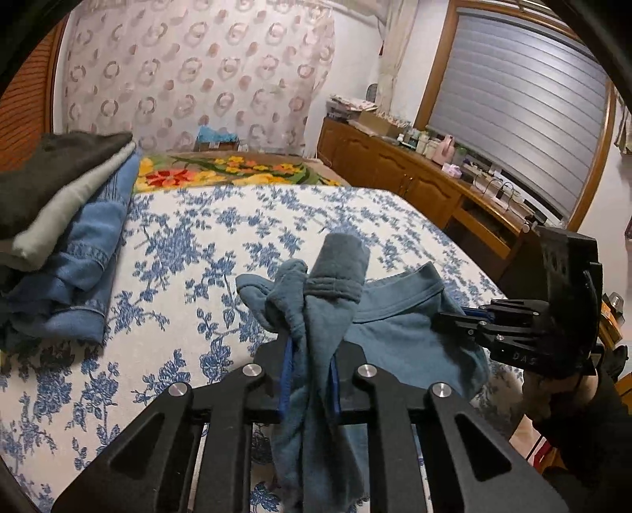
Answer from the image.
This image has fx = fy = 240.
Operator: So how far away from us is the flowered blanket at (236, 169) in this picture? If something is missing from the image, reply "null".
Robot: Approximately 1.11 m
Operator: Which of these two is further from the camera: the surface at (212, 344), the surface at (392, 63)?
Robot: The surface at (392, 63)
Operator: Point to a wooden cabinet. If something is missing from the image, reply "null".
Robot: (415, 169)
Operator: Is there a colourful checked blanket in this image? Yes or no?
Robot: No
